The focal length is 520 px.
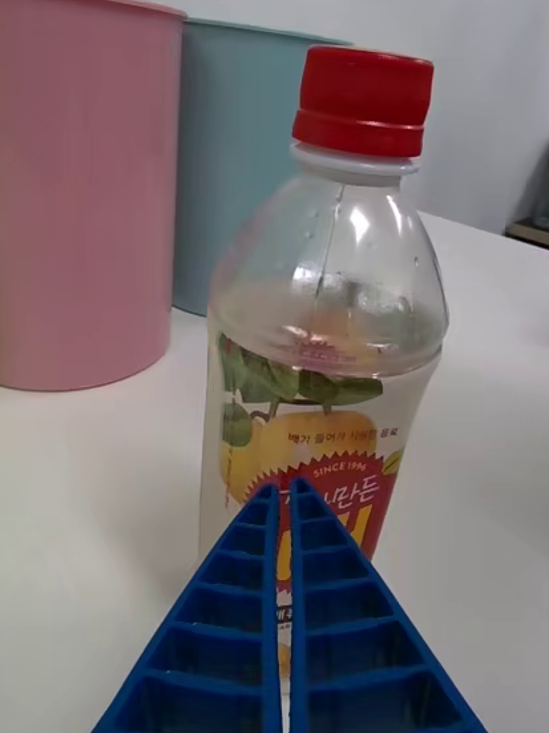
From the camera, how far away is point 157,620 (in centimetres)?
21.6

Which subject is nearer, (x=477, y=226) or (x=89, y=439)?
(x=89, y=439)

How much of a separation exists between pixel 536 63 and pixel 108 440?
3.959 feet

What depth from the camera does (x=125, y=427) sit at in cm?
32.0

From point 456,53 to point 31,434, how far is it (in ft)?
2.960

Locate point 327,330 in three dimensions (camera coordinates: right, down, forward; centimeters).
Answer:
(1.3, -0.9, 12.5)

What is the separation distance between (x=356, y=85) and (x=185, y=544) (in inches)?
8.26

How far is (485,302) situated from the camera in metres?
0.555

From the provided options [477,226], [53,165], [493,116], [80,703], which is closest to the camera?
[80,703]

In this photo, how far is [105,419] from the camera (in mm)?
325

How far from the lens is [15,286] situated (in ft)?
0.996

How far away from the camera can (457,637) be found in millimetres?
218

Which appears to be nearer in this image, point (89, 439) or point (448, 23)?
point (89, 439)

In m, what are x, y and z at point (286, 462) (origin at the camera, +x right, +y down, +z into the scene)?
(0.003, 0.025, 0.139)

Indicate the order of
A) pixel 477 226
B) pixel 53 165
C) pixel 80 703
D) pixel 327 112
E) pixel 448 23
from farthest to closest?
1. pixel 477 226
2. pixel 448 23
3. pixel 53 165
4. pixel 80 703
5. pixel 327 112

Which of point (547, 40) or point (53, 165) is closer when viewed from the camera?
point (53, 165)

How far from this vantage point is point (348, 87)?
11.0cm

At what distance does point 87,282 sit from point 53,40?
126mm

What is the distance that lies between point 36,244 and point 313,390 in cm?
22.9

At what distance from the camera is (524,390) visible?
1.321 ft

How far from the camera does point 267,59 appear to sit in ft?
1.139

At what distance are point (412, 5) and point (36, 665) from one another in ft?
2.832

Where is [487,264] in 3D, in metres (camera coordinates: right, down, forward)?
(0.278, -0.134, 0.669)
